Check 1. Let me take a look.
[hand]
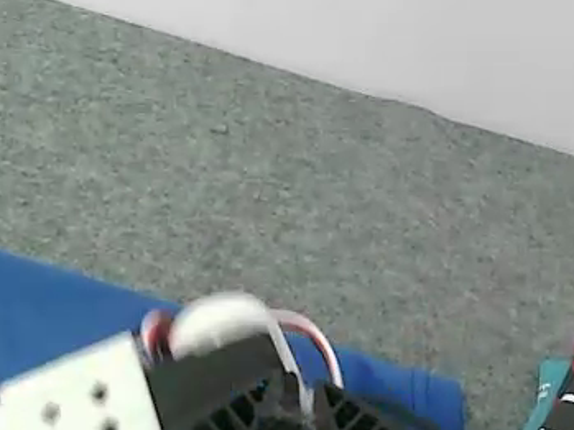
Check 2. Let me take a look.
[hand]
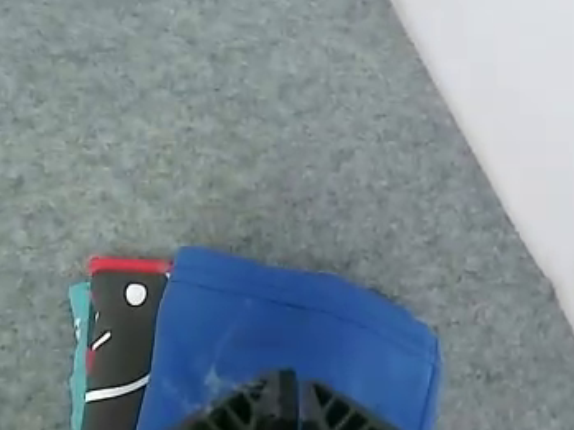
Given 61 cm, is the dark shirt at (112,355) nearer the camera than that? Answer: yep
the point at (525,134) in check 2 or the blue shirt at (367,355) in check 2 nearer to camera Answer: blue shirt at (367,355) in check 2
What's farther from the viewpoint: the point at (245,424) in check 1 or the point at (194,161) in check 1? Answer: point at (194,161) in check 1
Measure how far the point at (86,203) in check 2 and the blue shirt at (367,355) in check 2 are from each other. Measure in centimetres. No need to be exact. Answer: 19
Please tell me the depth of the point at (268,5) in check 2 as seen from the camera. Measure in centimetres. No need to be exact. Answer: 56
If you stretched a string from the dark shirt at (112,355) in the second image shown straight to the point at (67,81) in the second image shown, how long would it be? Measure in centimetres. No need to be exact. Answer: 20
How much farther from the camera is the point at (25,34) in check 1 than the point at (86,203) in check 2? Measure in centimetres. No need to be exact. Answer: 11
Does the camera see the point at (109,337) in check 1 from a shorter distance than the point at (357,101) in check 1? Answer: yep
